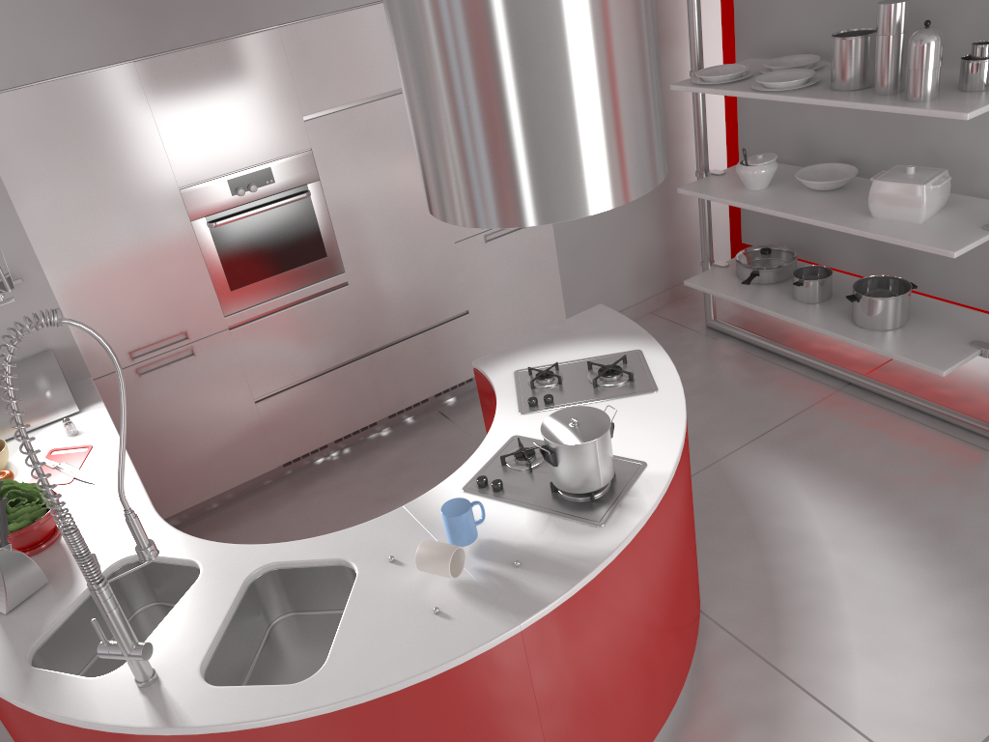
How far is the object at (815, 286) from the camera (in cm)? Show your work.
Edge pixels: (792, 284), (832, 284)
Real size ≈ 19.3 cm
Size in pixels = 832 − 792 = 40 px
Focal length ≈ 860 px
Distance from the camera = focal length × real size / size in pixels = 860 × 19.3 / 40 = 414.9 cm
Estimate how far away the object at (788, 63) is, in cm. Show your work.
Edge pixels: (764, 63), (821, 61)
Real size ≈ 26.0 cm
Size in pixels = √((821 − 764)² + (63 − 61)²) = 57 px
Distance from the camera = focal length × real size / size in pixels = 860 × 26.0 / 57 = 392.3 cm
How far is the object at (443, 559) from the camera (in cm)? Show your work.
Edge pixels: (416, 552), (464, 564)
Real size ≈ 12.4 cm
Size in pixels = √((464 − 416)² + (564 − 552)²) = 49 px
Distance from the camera = focal length × real size / size in pixels = 860 × 12.4 / 49 = 217.6 cm
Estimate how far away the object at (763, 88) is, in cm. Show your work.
Edge pixels: (750, 86), (820, 82)
Real size ≈ 30.0 cm
Size in pixels = √((820 − 750)² + (86 − 82)²) = 70 px
Distance from the camera = focal length × real size / size in pixels = 860 × 30.0 / 70 = 368.6 cm
